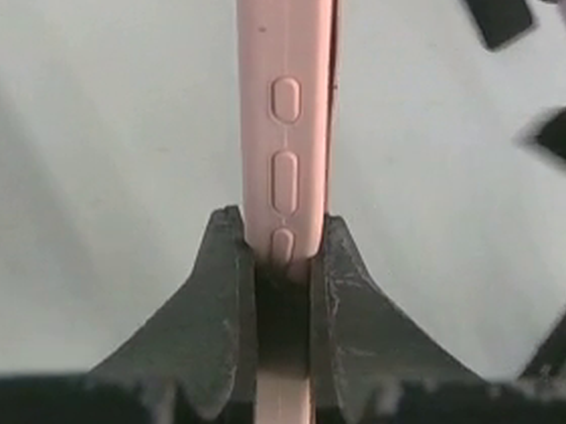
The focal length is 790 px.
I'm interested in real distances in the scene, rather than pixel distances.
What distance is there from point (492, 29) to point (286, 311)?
507 mm

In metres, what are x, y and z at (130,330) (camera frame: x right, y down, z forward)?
(-0.066, 0.050, 0.351)

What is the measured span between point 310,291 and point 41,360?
9.79 inches

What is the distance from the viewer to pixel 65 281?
0.336 m

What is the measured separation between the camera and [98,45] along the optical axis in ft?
1.191

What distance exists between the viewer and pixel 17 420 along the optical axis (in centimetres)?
3.4

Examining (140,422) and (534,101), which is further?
(534,101)

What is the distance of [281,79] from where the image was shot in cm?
10.5

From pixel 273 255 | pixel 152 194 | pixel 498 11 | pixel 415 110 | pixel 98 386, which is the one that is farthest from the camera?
pixel 498 11

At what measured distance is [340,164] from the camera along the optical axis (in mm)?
447

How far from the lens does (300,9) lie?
0.099 metres

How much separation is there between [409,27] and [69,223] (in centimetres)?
27.3

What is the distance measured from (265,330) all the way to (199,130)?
1.011 ft

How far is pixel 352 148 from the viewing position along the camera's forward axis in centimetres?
45.6

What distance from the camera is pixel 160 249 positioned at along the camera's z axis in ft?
1.201

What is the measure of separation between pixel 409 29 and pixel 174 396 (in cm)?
49.3

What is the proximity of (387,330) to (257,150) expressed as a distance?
0.112 ft

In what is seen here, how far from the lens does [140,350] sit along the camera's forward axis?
0.085 metres

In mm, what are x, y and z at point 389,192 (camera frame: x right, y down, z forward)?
(63, -12, 469)

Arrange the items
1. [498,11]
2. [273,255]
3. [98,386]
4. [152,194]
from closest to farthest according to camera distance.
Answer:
1. [98,386]
2. [273,255]
3. [152,194]
4. [498,11]

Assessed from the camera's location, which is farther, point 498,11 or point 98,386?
point 498,11

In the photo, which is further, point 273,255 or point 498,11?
point 498,11

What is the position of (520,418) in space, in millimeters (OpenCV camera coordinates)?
(10, 9, 34)
